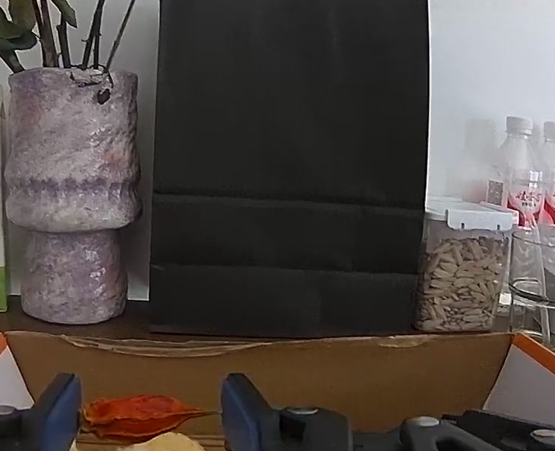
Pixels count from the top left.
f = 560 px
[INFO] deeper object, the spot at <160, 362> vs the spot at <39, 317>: The spot at <39, 317>
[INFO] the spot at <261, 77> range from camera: 491 millimeters
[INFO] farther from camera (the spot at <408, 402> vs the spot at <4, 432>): The spot at <408, 402>
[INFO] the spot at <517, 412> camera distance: 321 millimeters
